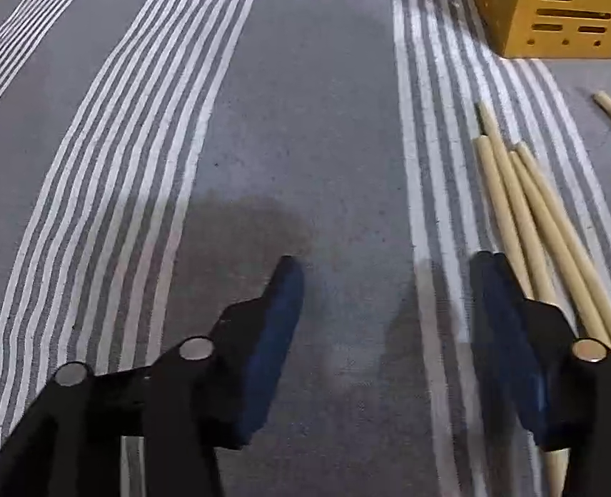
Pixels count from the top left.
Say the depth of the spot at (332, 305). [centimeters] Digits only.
15.4
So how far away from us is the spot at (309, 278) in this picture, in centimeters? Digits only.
16.0
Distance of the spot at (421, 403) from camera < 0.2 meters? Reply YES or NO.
YES
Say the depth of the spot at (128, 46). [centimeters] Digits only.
24.7
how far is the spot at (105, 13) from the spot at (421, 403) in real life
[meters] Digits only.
0.325
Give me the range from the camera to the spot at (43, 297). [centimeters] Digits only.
16.8
